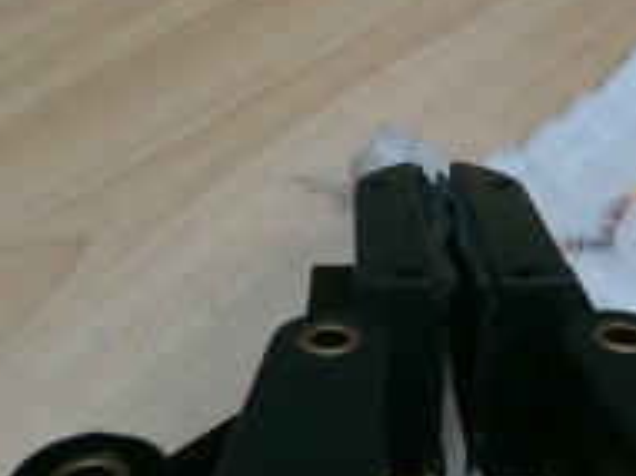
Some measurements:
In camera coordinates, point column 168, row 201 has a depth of 17.1 cm.
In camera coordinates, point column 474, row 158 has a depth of 17.4 cm.
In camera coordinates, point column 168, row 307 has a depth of 15.8 cm.
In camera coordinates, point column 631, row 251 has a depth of 16.0 cm.
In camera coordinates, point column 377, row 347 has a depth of 7.5 cm.
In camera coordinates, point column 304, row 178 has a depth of 17.3 cm.
